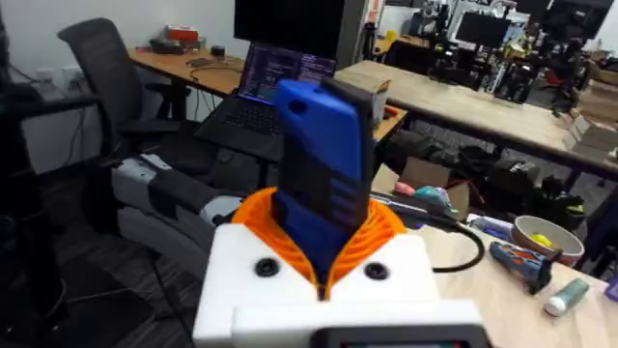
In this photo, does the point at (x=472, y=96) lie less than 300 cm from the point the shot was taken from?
yes
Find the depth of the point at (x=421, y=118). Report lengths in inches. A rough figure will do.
80 in
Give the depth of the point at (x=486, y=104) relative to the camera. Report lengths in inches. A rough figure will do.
93 in
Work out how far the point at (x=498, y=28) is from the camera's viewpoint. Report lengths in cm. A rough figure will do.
413 cm
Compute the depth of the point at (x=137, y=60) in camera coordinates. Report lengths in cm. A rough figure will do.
184 cm
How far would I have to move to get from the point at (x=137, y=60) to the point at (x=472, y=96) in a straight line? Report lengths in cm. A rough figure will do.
216 cm
